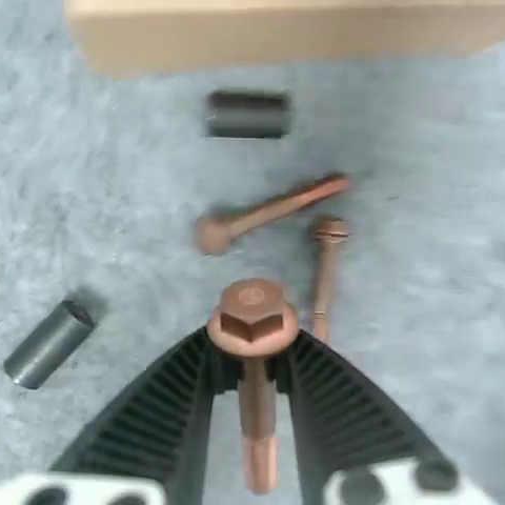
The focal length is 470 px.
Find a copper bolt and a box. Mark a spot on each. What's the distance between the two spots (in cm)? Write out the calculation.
Copper bolt: at (216, 234), depth ~ 20.1 cm
Box: at (127, 37), depth ~ 15.7 cm
Difference in the image plane ~ 6.7 cm
Depth difference = 20.1 - 15.7 = 4.4 cm
Distance = sqrt(difference in the image plane**2 + depth difference**2) = sqrt(6.7**2 + 4.4**2) = 8.0 cm
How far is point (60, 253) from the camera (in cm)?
20.1
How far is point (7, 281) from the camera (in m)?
0.197
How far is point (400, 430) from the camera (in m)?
0.082
